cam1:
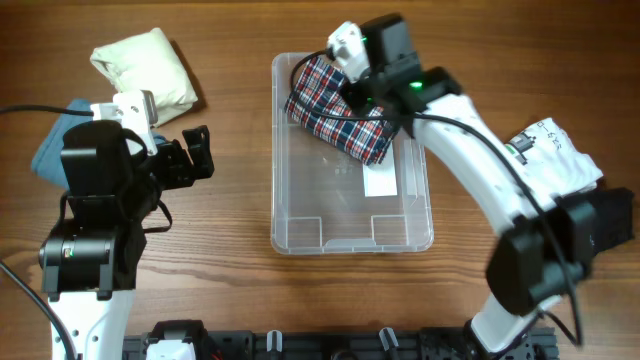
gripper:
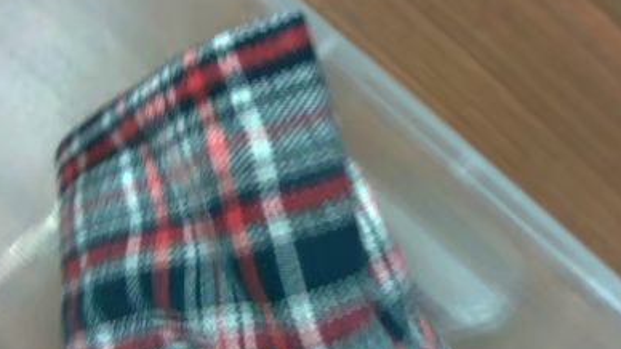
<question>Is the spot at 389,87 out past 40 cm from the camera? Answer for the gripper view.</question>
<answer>No.</answer>
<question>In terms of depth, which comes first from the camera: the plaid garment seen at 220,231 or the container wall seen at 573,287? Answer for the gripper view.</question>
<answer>plaid garment</answer>
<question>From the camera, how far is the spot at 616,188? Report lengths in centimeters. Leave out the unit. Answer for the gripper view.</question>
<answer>30.8</answer>
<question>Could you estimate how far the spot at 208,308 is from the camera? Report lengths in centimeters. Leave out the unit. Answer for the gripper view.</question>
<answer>15.4</answer>
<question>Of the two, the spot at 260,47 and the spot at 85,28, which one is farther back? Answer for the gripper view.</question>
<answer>spot at 85,28</answer>
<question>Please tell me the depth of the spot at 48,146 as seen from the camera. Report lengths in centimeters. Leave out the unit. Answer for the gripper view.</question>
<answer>25.8</answer>
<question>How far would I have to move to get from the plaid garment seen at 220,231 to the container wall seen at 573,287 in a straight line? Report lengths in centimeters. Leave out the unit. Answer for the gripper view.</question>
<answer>22.8</answer>
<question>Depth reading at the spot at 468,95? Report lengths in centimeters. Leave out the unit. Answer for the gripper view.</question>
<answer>30.8</answer>
